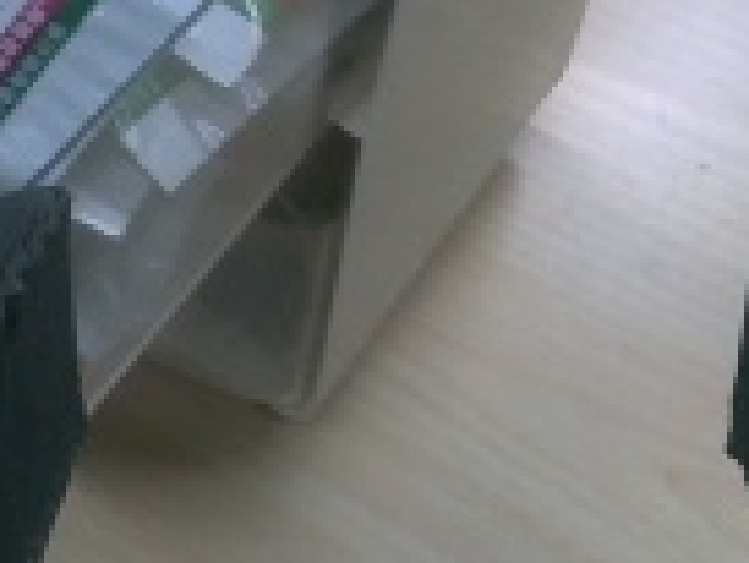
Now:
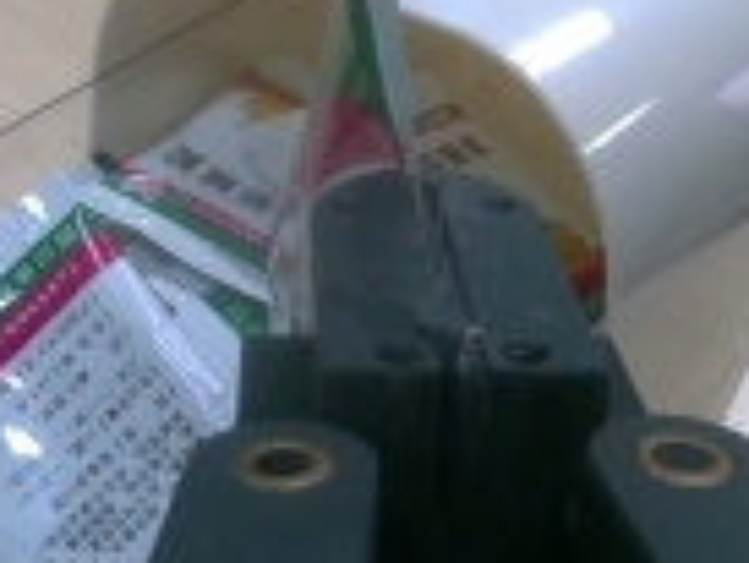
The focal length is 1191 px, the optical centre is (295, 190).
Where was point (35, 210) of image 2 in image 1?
out of view
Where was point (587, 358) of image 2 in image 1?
on the gripper
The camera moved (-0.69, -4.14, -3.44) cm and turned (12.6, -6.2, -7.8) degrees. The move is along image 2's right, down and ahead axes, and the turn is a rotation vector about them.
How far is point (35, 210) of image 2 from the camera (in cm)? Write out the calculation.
In image 1: out of view, so can't triangulate
Depth by eye ≈ 21.8 cm
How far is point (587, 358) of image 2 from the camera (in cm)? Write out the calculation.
In image 1: it moves with the camera, so can't triangulate
Depth by eye ≈ 8.3 cm
